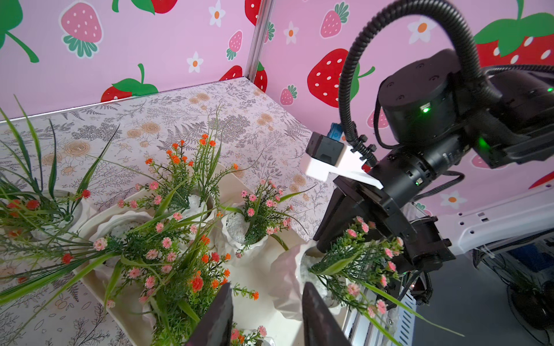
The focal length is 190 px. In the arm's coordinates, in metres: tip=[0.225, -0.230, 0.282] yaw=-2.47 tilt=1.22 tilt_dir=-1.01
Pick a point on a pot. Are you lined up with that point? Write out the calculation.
Pot: pixel (116, 224)
Spot straight below the gripper: (216, 340)
Error right in the picture ≈ -0.165 m
Error up in the picture ≈ 0.111 m
Picture right, in the arm's axes = (cos(yaw), sin(yaw)) = (cos(-2.47), sin(-2.47)) = (-0.783, -0.622)
Picture up, in the arm's axes = (-sin(yaw), cos(yaw)) = (0.622, -0.783)
Move = error right × picture right + error up × picture up = -0.165 × (-0.783, -0.622) + 0.111 × (0.622, -0.783) = (0.198, 0.016) m
Target = tip + move = (0.225, -0.230) + (0.198, 0.016) = (0.423, -0.214) m
Distance to move = √(0.198² + 0.016²) = 0.199 m
Lined up (within 0.02 m)? 0.199 ≥ 0.02, so no
